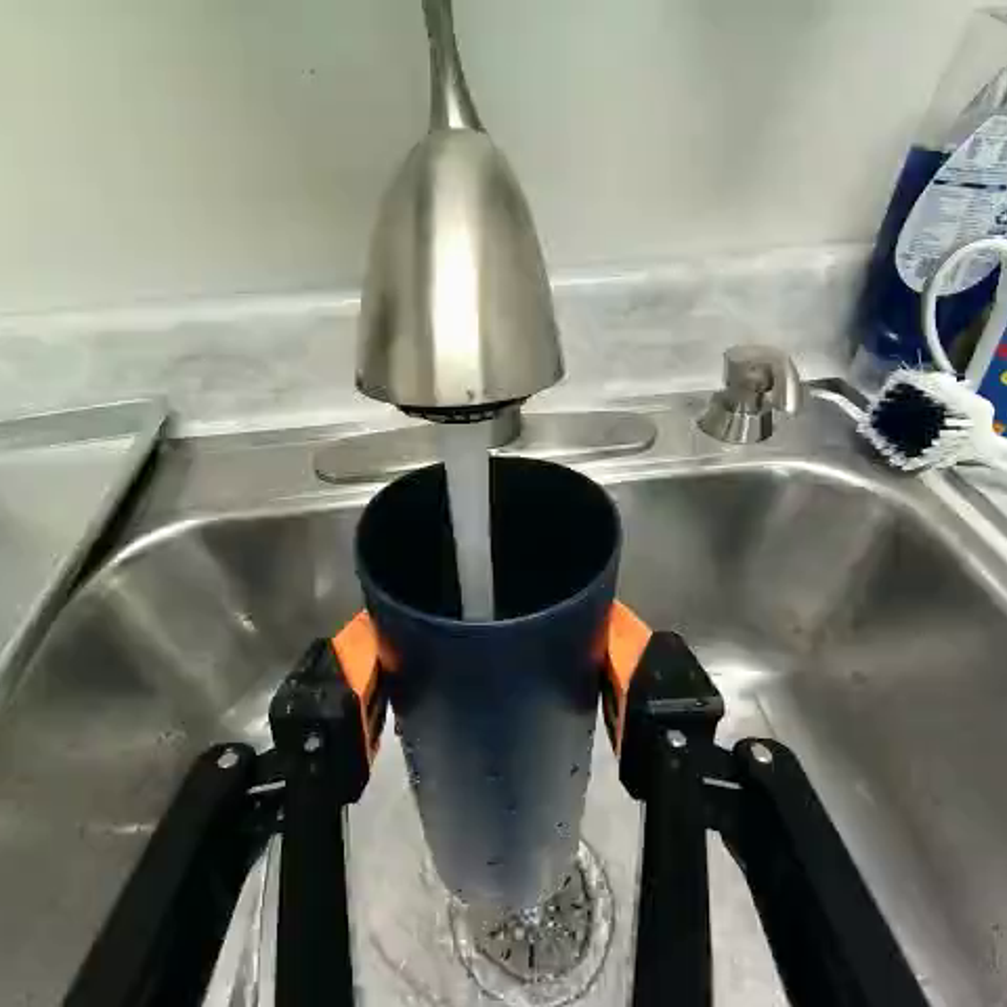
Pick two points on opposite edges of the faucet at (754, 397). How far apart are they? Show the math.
Real span: about 7.2 cm
Edges: (736, 444), (774, 348)
Apparent span = sqrt((774 - 736)^2 + (444 - 348)^2) = 103 px
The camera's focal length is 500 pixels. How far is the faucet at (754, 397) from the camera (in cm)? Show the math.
Distance from the camera = focal length * real span / apparent span = 500 * 7.2 / 103 = 35.0 cm
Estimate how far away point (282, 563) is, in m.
0.37
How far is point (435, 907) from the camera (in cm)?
30.9
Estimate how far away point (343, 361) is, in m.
0.41
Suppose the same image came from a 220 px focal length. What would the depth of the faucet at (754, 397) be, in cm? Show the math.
Distance from the camera = focal length * real span / apparent span = 220 * 7.2 / 103 = 15.4 cm
